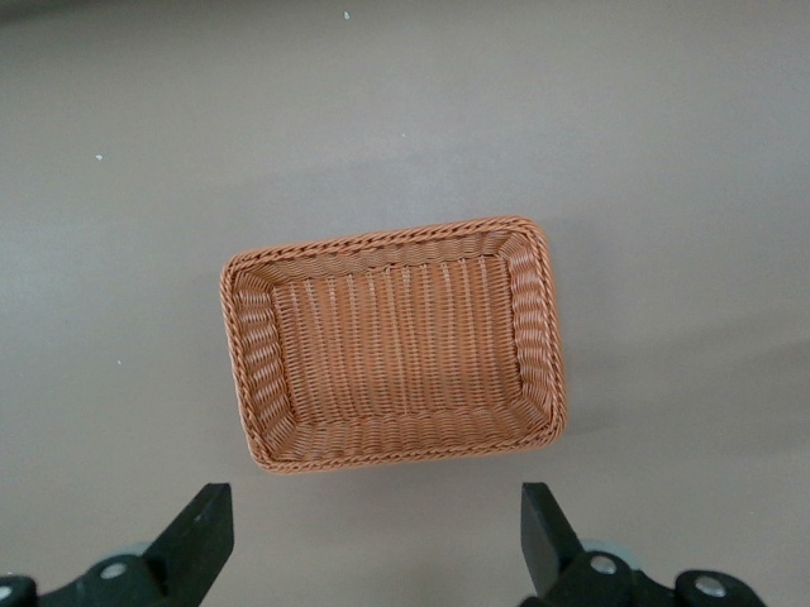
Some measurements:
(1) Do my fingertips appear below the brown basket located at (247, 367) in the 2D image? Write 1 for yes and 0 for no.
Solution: 1.
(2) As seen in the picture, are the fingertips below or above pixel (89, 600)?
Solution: The fingertips appear above pixel (89, 600) in the picture.
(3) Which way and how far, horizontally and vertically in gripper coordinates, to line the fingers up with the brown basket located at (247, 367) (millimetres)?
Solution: Move 164 millimetres to the left and 32 millimetres down.
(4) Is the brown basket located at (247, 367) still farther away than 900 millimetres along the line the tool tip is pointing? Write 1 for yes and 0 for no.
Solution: 0
